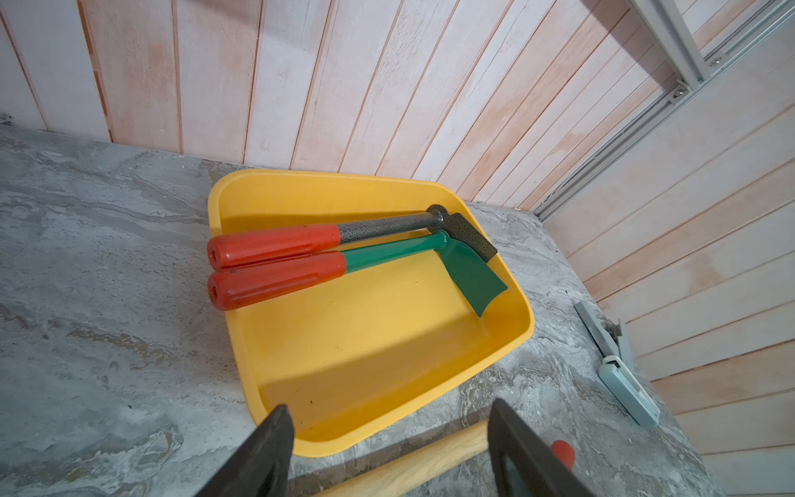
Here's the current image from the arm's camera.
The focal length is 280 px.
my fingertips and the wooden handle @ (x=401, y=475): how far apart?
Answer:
19.1 cm
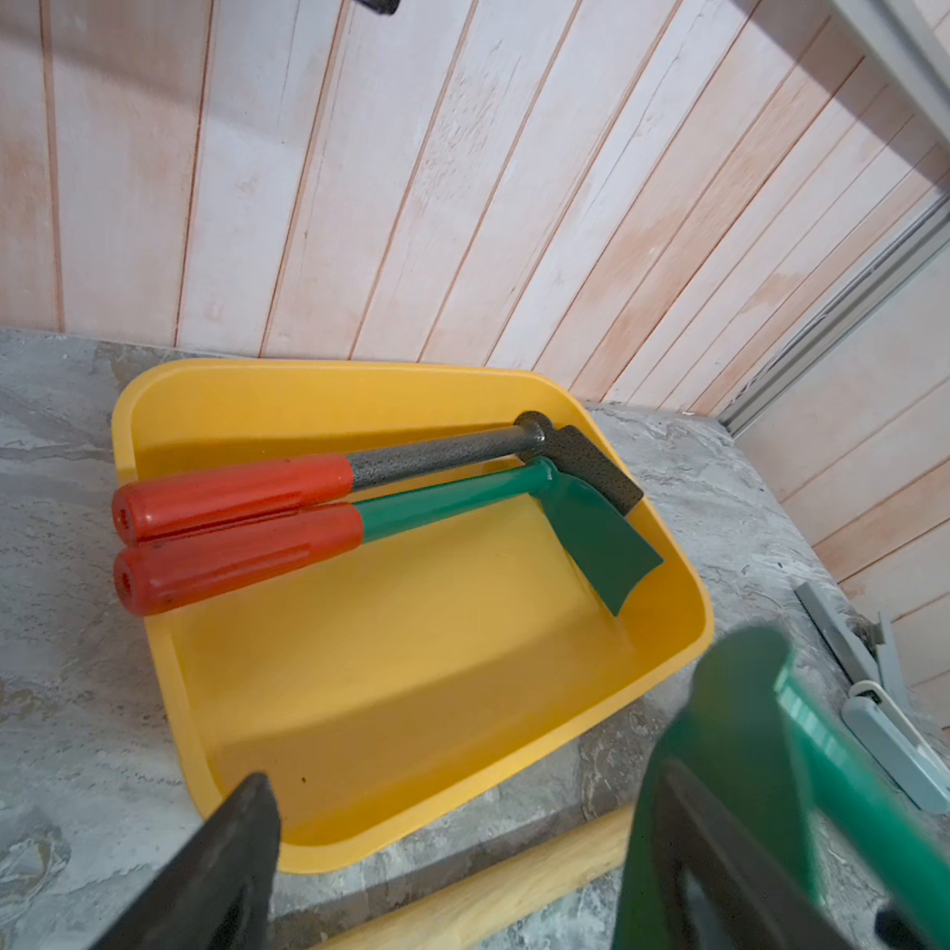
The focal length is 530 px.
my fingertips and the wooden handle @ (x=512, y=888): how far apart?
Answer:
21.6 cm
